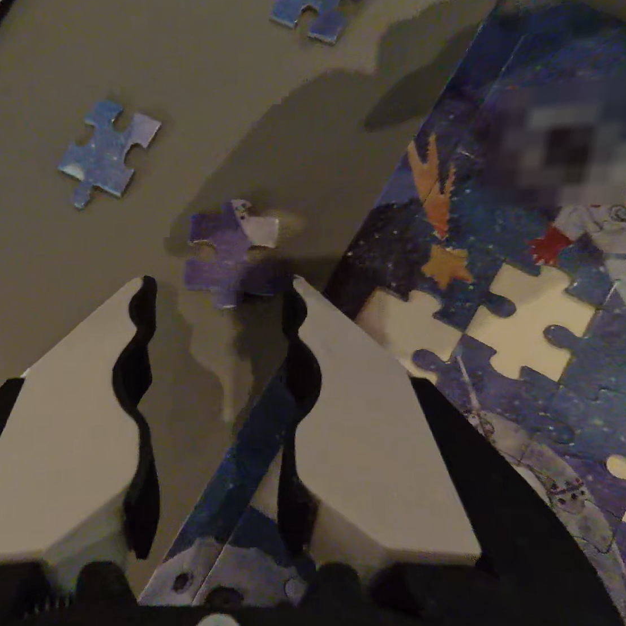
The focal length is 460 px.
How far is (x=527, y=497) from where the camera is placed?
0.078 meters

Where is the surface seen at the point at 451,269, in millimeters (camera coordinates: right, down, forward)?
(42, -14, 161)

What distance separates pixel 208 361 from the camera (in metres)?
0.146

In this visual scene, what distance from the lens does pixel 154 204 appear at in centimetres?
15.5

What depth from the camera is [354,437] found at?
83 mm

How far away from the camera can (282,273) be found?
0.507 feet

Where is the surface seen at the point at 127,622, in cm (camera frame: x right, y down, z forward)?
(-2.1, 3.5, 4.7)

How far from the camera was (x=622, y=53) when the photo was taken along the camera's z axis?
18.2 cm

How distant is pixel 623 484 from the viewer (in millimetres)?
152

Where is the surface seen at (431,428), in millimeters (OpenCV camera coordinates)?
(20, 21, 88)

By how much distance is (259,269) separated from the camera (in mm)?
154

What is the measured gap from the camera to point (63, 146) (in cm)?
15.5
